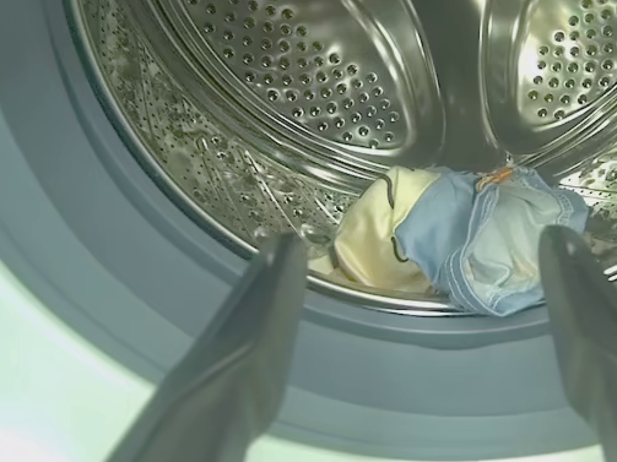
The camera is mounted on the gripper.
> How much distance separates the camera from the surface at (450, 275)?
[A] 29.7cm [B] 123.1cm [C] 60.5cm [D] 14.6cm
[A]
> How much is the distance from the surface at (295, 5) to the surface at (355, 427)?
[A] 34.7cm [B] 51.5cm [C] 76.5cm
[A]
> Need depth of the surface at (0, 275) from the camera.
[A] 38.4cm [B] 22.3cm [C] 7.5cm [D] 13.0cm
[B]
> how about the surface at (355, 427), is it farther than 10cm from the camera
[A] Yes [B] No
[A]
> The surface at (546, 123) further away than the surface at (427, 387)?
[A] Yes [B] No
[A]
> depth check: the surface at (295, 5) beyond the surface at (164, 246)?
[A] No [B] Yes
[B]
